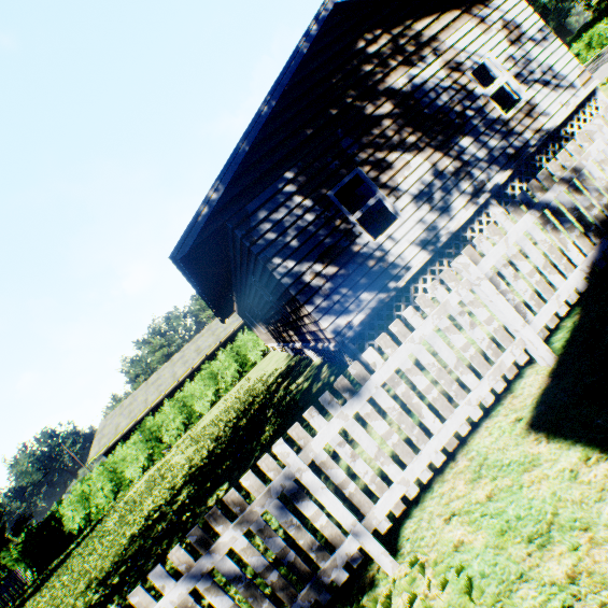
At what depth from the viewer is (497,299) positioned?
343 cm

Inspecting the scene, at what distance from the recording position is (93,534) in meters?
19.5

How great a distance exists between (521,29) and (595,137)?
7804mm

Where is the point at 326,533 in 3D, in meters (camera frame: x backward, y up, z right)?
(-2.98, -1.96, 0.19)

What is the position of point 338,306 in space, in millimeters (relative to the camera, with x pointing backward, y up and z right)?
(-7282, -44, 723)

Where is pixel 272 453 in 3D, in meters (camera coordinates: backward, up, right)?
(-7.82, -3.37, -0.71)

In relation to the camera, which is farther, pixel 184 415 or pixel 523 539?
pixel 184 415

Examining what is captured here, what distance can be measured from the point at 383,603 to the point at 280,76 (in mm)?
8245

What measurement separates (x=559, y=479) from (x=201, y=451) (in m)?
14.3

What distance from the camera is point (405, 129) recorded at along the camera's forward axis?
318 inches

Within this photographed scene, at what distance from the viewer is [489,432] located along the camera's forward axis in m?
3.39

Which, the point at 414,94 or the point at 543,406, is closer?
the point at 543,406

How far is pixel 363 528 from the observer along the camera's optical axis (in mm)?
2952

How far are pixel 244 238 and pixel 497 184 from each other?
617cm

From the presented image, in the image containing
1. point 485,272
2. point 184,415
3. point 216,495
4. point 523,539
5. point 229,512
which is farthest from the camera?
point 184,415

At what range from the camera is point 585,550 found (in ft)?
6.79

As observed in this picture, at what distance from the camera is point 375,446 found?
314 cm

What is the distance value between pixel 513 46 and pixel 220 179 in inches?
343

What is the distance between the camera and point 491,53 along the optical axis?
881cm

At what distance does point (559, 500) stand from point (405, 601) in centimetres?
137

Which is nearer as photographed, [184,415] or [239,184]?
[239,184]

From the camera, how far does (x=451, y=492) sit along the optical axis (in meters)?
3.16

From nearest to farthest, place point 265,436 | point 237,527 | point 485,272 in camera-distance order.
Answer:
point 237,527
point 485,272
point 265,436
